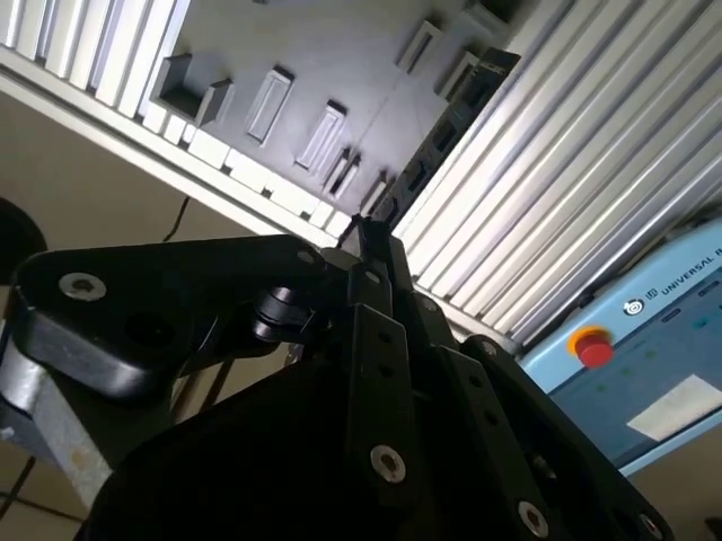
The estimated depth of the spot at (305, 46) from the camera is 326 millimetres.
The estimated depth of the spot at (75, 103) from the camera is 362 millimetres.
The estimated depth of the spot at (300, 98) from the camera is 344 millimetres.
